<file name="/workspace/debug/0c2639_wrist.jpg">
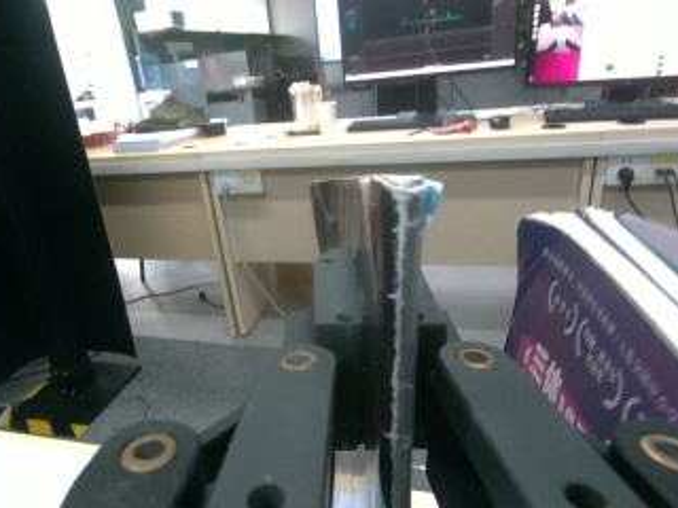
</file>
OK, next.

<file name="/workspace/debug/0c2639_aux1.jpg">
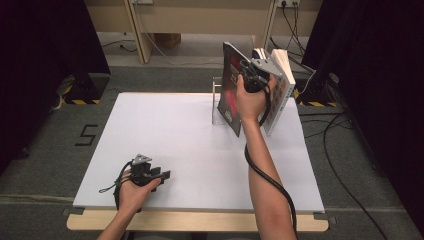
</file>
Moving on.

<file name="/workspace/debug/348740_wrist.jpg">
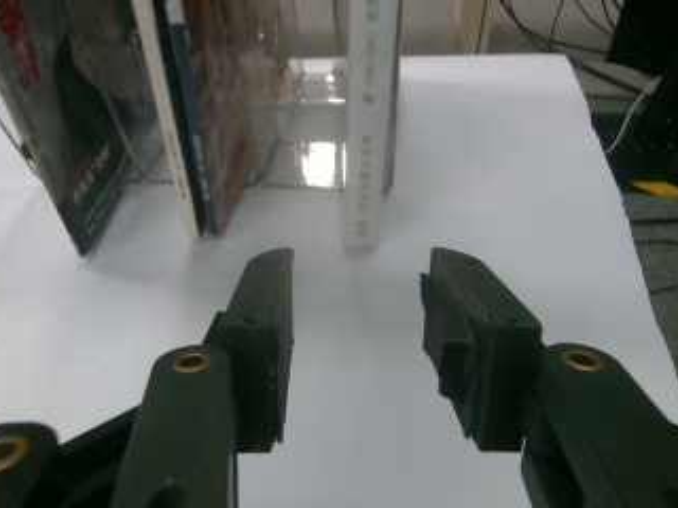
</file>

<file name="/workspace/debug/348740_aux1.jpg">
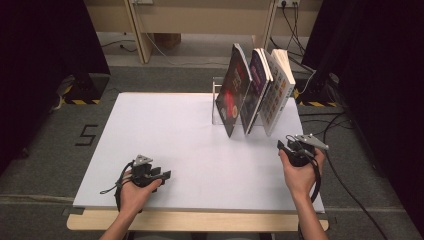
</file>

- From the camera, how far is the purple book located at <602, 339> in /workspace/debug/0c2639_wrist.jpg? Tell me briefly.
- 5.9 inches from the camera.
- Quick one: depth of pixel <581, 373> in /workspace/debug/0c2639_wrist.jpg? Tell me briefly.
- The camera is 6.4 inches from pixel <581, 373> in /workspace/debug/0c2639_wrist.jpg.
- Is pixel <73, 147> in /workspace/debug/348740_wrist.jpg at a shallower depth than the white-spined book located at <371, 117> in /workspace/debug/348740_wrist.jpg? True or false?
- false
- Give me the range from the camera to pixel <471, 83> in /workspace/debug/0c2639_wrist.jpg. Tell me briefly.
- Its depth is about 71.1 inches.
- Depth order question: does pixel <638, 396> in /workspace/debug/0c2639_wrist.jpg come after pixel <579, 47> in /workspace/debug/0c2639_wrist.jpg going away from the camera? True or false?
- false
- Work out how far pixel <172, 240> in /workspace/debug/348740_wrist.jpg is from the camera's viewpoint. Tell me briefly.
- 10.5 inches, roughly.
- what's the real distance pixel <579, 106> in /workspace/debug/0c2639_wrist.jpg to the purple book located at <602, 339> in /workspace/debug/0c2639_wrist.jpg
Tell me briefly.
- Around 65.7 inches, point to point.
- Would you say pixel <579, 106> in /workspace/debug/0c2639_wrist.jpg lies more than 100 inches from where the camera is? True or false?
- false
